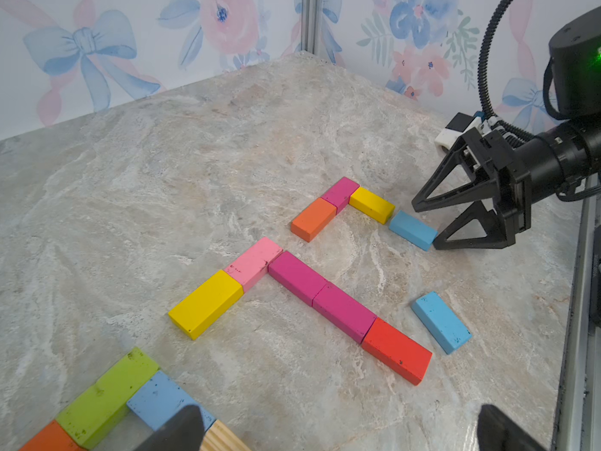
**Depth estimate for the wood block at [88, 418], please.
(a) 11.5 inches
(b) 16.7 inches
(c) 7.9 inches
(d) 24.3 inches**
(c)

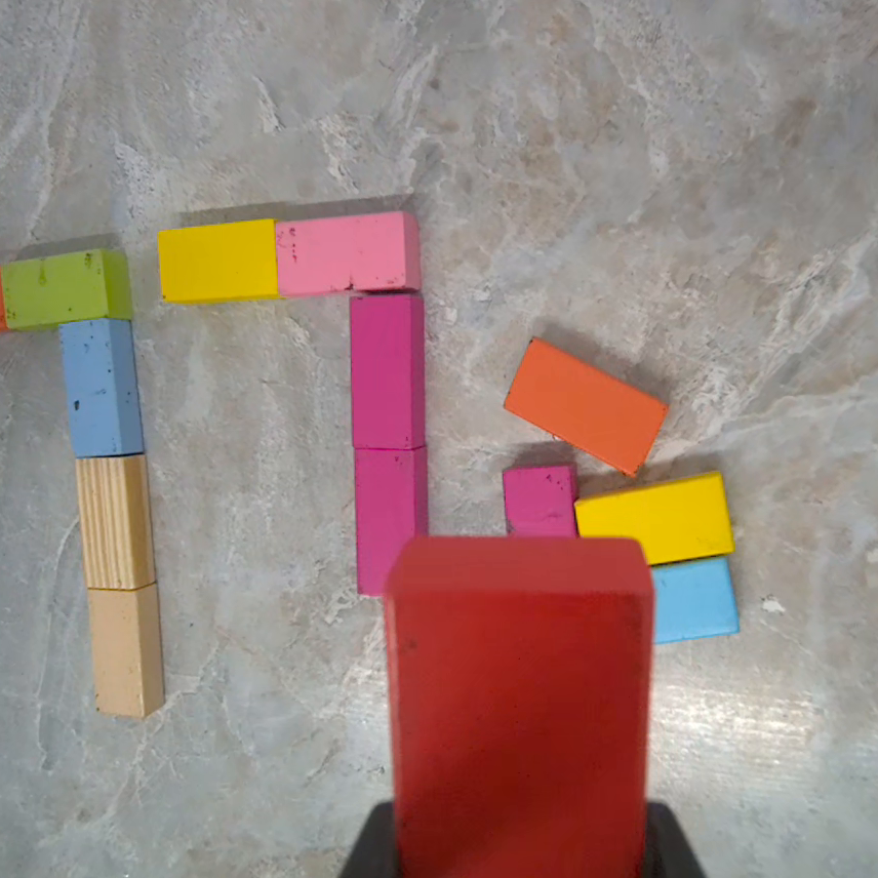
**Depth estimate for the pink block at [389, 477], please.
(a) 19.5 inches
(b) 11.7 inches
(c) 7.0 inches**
(b)

